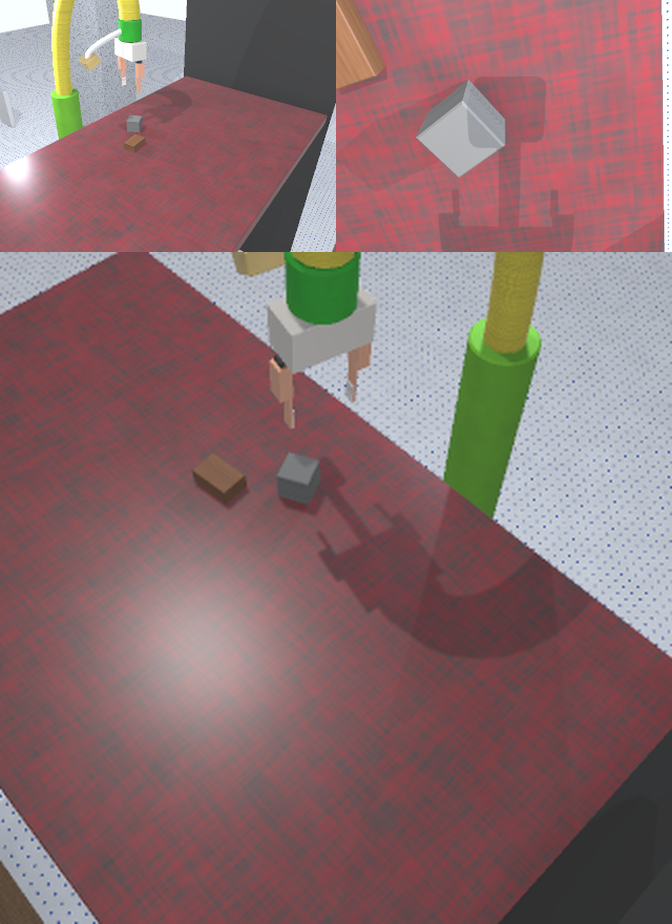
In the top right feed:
[INFO] the spot at x=501, y=88 distance from viewpoint: 8.6 in
[INFO] the spot at x=655, y=38 distance from viewpoint: 8.1 in
[INFO] the spot at x=579, y=2 distance from viewpoint: 7.7 in
[INFO] the spot at x=433, y=64 distance from viewpoint: 8.4 in
